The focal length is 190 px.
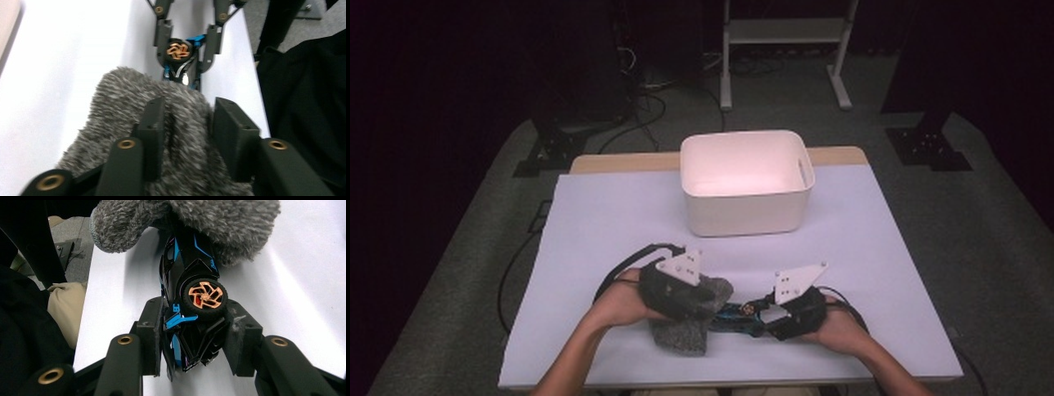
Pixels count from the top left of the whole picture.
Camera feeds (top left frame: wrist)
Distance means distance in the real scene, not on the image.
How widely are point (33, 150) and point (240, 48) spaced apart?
25.2 centimetres

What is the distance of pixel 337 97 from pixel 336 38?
159mm

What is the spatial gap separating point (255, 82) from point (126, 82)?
149 millimetres

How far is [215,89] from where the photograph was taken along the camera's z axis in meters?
0.214

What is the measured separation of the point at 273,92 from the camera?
1.007 feet

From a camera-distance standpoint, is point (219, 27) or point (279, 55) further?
point (279, 55)

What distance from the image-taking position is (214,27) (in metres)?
0.156

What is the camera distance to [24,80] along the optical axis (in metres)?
0.213

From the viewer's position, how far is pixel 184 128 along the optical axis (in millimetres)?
107

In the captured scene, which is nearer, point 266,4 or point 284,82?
point 284,82

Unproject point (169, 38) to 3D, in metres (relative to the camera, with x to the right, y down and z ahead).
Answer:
(-0.003, -0.050, 0.161)

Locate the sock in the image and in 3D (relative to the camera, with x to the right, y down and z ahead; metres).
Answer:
(132, 103), at (-0.029, 0.004, 0.137)

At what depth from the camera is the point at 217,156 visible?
0.353 feet

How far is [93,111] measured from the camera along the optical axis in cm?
15.2

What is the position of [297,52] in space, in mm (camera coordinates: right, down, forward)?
(237, -87, 362)

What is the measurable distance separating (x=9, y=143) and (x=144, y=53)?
0.166 meters

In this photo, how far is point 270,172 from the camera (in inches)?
2.42
